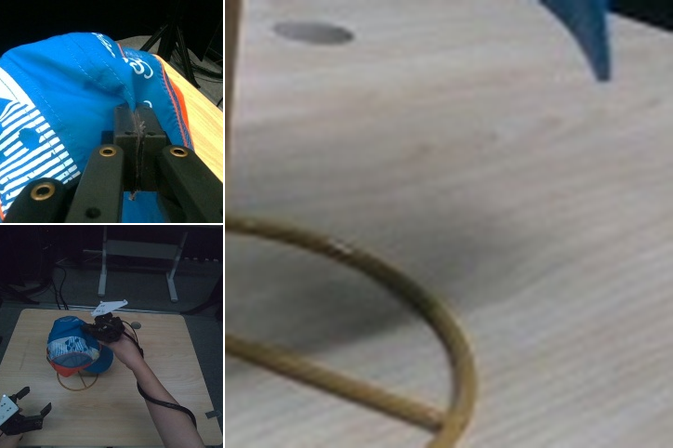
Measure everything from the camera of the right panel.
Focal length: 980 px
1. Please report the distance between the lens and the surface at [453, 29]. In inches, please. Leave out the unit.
25.8
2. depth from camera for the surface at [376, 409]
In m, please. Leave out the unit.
0.267
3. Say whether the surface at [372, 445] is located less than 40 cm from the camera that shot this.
Yes.
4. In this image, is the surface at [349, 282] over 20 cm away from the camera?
Yes.
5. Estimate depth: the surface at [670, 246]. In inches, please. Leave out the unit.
16.0
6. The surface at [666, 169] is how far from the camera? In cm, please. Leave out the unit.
48.9
